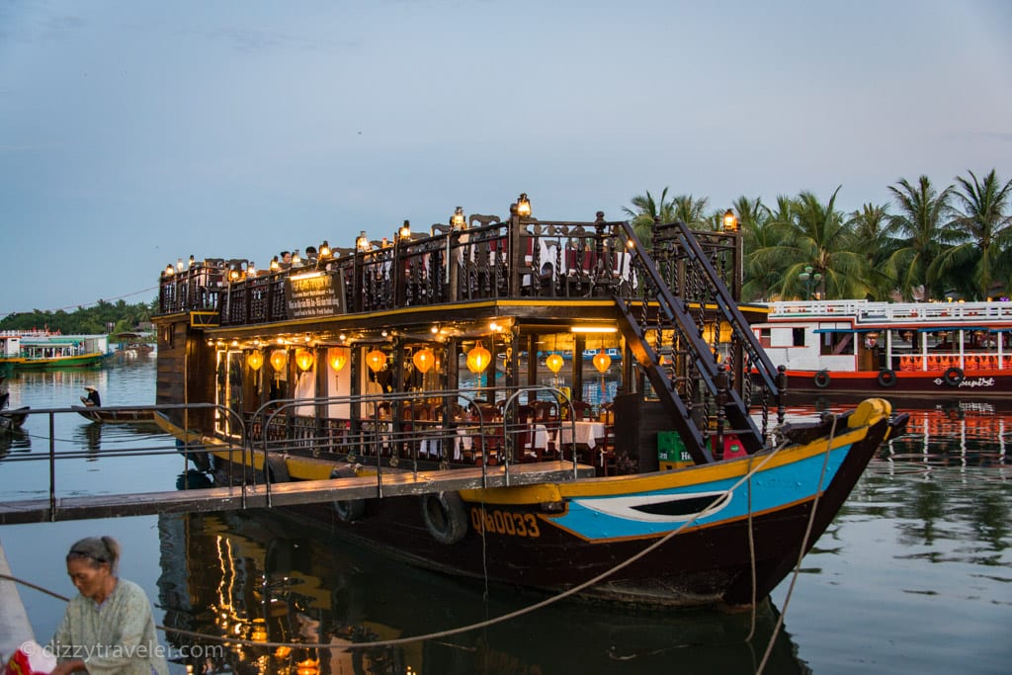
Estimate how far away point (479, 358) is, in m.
10.500
